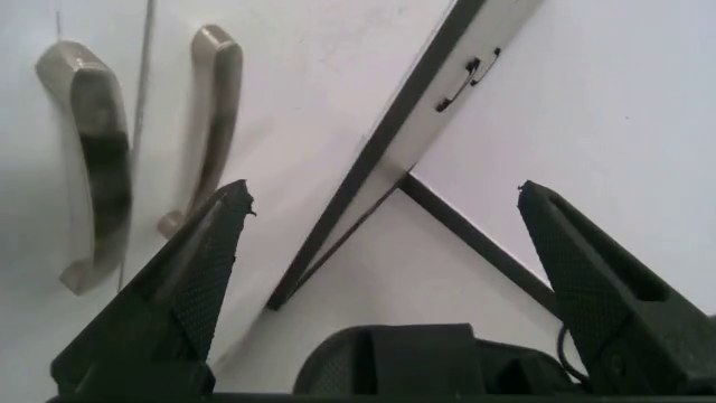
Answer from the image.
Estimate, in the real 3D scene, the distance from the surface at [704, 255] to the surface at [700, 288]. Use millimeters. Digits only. 80
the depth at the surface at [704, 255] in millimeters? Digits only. 804
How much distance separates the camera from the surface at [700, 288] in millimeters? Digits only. 823
